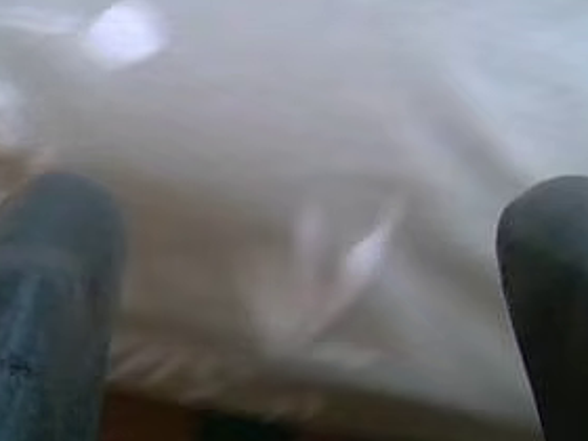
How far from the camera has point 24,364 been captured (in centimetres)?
6.2

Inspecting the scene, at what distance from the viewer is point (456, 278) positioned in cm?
28.0

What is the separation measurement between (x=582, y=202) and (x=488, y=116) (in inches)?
7.30

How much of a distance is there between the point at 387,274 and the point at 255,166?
0.183 feet

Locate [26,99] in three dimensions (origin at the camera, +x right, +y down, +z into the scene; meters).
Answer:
(-0.083, -0.037, 0.258)

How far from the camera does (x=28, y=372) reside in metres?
0.062

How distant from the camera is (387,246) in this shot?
27.6 cm

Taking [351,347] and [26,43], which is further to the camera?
[351,347]

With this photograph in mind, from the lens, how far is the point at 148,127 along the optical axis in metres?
0.261

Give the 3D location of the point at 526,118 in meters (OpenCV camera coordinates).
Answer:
(0.073, -0.033, 0.275)

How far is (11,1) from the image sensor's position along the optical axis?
256mm

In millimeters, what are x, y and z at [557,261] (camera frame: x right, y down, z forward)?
(27, 4, 89)

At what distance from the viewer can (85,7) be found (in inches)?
10.17

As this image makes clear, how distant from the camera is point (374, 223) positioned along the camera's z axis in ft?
0.896

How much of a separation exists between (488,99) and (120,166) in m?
0.119

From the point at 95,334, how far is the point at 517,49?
0.227 meters

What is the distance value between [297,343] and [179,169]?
74mm

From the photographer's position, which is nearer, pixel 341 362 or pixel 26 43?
pixel 26 43

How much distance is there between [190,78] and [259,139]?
29 millimetres

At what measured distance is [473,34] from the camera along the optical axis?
27.4 cm
